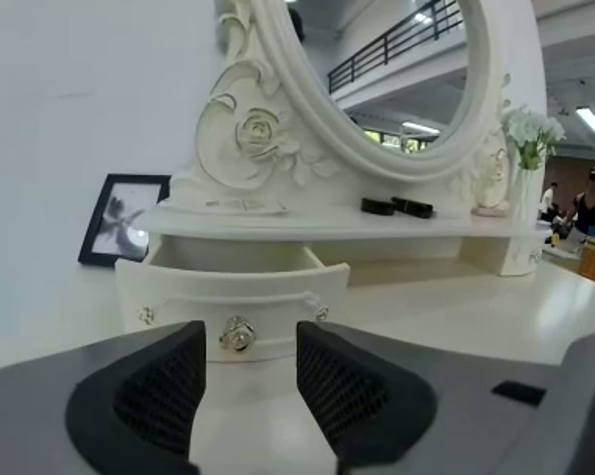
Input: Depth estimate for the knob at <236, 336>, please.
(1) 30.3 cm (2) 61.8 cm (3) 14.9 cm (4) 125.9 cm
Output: (3) 14.9 cm
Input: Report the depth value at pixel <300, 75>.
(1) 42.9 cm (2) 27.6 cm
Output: (2) 27.6 cm
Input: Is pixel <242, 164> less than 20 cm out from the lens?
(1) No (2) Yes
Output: (1) No
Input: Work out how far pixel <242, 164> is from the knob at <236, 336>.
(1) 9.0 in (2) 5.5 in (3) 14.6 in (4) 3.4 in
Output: (1) 9.0 in
